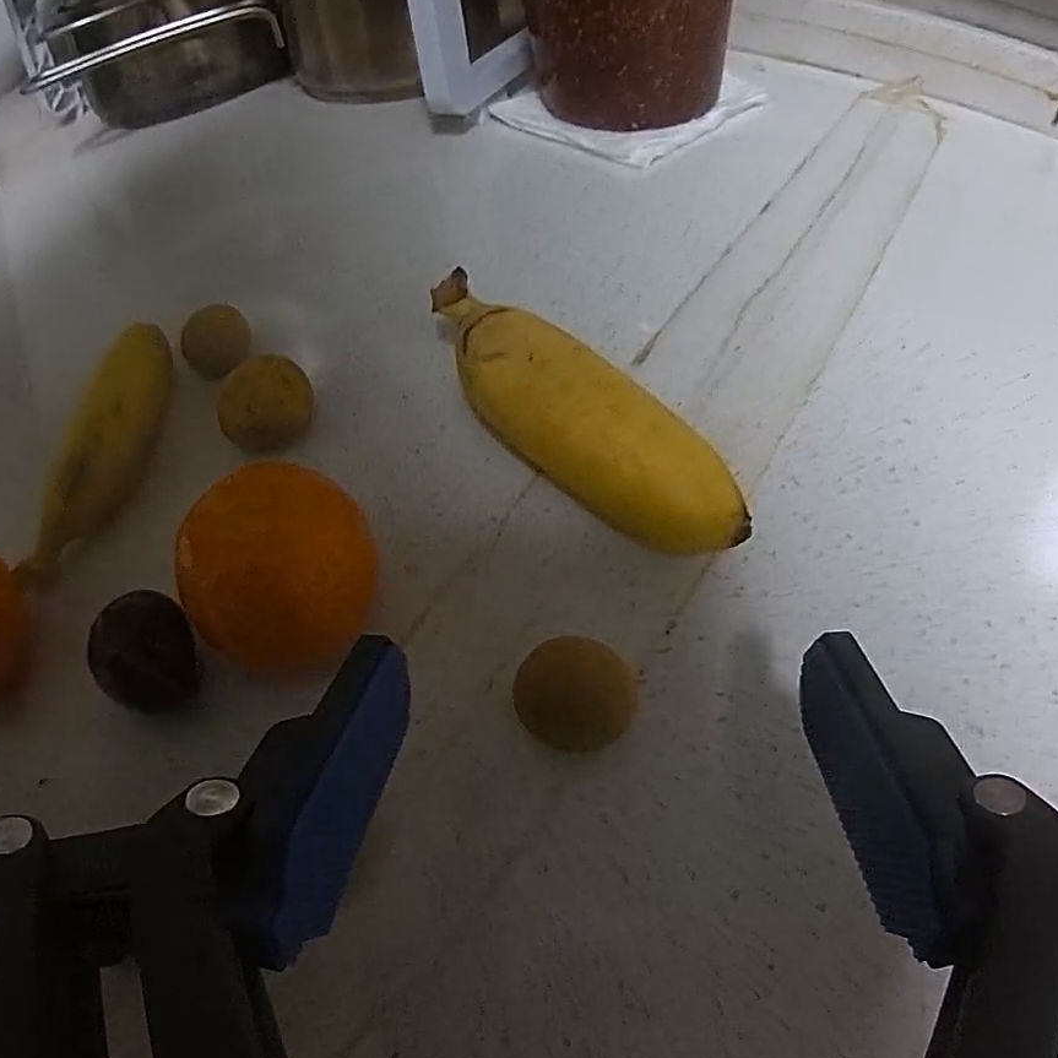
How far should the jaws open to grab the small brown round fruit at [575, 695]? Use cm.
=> I'd say 2.4 centimeters.
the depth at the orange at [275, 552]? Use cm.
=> That's 14.2 centimeters.
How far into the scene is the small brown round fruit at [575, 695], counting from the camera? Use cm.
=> Looks like 13.8 centimeters.
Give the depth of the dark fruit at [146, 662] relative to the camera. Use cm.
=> Estimated at 14.0 centimeters.
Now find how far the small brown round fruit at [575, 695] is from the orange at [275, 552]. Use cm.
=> Looks like 6.7 centimeters.
